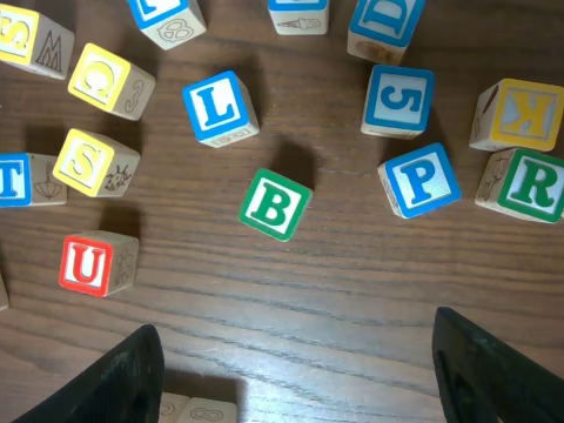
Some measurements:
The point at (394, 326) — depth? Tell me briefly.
Looks like 221 millimeters.
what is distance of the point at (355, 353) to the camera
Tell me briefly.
About 225 millimeters.
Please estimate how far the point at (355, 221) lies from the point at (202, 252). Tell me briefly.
About 94 millimeters apart.
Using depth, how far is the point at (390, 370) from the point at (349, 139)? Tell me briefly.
Looks like 138 millimeters.
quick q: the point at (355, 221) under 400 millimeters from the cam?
yes
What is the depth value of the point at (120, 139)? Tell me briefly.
240 millimeters.
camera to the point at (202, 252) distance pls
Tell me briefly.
The depth is 236 millimeters.
